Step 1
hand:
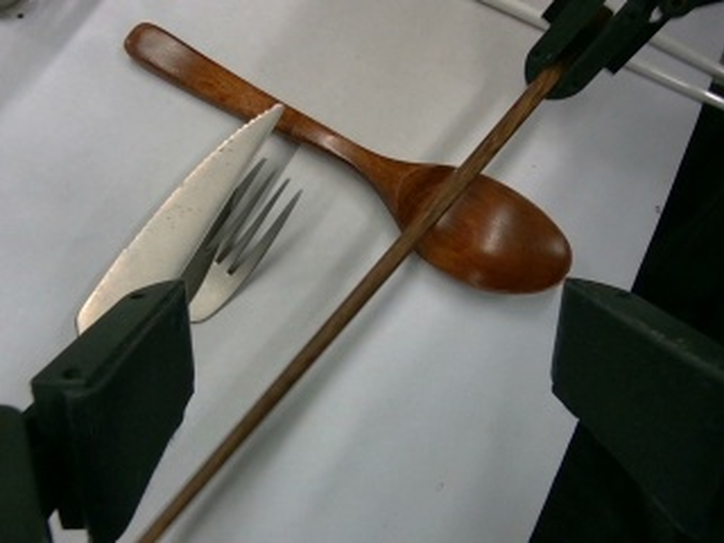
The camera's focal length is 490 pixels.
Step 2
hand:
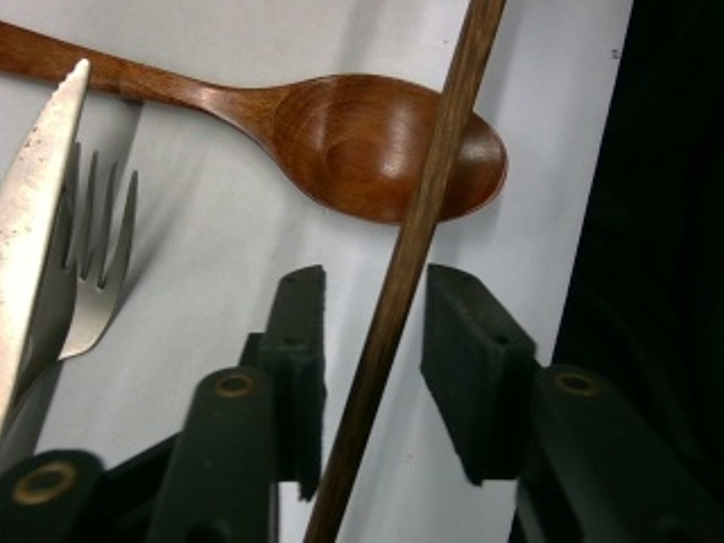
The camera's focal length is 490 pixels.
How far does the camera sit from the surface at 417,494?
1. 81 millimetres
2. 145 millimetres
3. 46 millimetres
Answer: 2. 145 millimetres
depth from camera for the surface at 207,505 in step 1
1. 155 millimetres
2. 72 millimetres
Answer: 1. 155 millimetres
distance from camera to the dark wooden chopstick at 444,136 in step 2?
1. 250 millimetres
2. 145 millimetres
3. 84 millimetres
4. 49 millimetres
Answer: 3. 84 millimetres
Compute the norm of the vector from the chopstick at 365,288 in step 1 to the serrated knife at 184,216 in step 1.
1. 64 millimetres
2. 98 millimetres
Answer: 1. 64 millimetres
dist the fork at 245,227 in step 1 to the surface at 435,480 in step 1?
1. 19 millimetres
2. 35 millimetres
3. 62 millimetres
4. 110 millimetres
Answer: 4. 110 millimetres
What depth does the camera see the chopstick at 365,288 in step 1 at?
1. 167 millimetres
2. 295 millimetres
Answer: 1. 167 millimetres
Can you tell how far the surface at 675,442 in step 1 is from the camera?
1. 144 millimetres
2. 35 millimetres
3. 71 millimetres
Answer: 3. 71 millimetres
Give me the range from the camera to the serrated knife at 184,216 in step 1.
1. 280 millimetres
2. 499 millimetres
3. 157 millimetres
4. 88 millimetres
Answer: 3. 157 millimetres
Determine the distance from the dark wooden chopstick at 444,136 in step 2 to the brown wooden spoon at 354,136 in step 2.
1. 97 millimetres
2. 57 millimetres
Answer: 2. 57 millimetres
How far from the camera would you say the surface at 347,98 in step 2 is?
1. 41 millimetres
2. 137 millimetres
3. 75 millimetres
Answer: 2. 137 millimetres
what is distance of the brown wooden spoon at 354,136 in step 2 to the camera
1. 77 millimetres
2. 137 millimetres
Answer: 2. 137 millimetres
